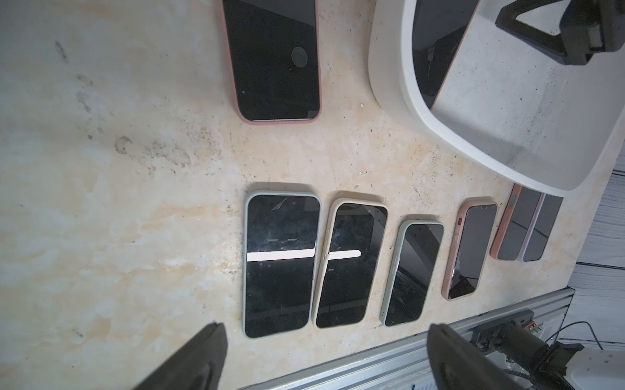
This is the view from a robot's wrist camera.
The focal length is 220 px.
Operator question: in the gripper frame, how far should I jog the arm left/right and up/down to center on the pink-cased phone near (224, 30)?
left: 7.0 cm, then up: 12.3 cm

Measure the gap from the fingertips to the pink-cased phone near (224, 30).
19.7 cm

